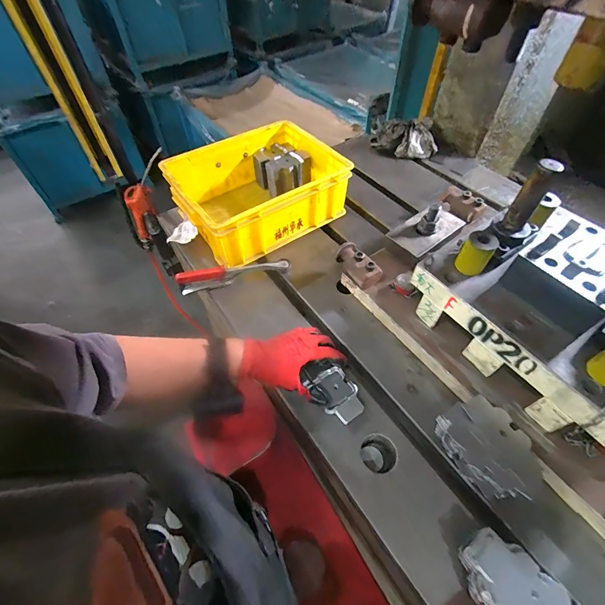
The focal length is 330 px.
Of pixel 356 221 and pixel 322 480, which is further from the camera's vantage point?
pixel 356 221

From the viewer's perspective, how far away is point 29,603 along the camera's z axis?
0.133 m

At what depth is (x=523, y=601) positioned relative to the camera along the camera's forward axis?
34.2 cm

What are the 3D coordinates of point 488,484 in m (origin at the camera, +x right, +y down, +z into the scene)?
(0.235, 0.230, 0.413)

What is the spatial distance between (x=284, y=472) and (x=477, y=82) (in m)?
1.102

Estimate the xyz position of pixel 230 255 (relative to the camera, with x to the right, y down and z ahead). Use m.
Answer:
(-0.144, -0.094, 0.650)

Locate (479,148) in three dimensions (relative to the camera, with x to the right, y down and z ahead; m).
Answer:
(0.530, -0.462, 0.981)

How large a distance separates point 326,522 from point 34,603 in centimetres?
44.6

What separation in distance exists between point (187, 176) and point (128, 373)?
527 mm

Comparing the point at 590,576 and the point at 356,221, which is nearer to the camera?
the point at 590,576

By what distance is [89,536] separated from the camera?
0.557 feet

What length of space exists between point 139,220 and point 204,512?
0.788m

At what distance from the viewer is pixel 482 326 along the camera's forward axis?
0.469m

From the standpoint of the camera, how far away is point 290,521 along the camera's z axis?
1.657 ft

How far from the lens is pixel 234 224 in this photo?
604mm

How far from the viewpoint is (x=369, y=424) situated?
0.494 metres

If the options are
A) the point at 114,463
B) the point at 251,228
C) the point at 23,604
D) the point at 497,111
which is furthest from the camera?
the point at 497,111

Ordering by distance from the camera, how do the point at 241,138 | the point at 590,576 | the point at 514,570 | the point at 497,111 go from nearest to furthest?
the point at 514,570 → the point at 590,576 → the point at 241,138 → the point at 497,111

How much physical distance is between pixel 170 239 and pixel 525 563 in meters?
0.776

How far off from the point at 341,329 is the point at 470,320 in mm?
219

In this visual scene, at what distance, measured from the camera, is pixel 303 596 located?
435 mm

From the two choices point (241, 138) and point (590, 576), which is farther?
point (241, 138)

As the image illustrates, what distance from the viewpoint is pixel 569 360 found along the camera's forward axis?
0.426 m
